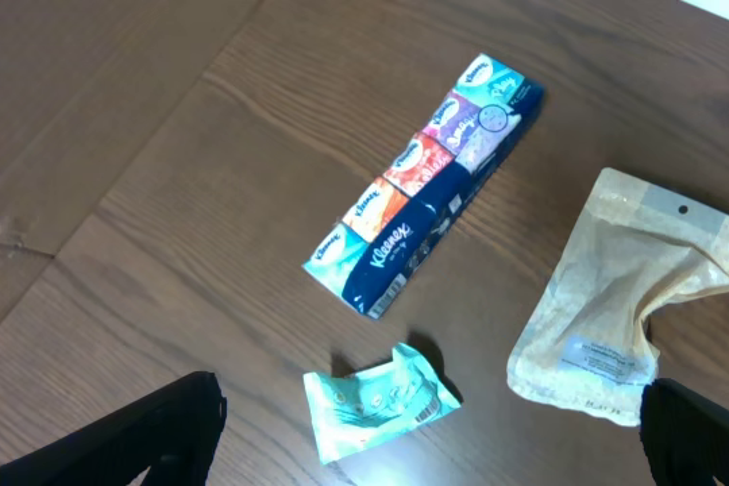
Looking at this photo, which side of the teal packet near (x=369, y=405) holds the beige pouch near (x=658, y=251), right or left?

right

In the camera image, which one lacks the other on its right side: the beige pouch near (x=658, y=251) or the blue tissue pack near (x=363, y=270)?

the beige pouch

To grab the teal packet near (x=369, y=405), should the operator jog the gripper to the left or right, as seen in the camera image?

left

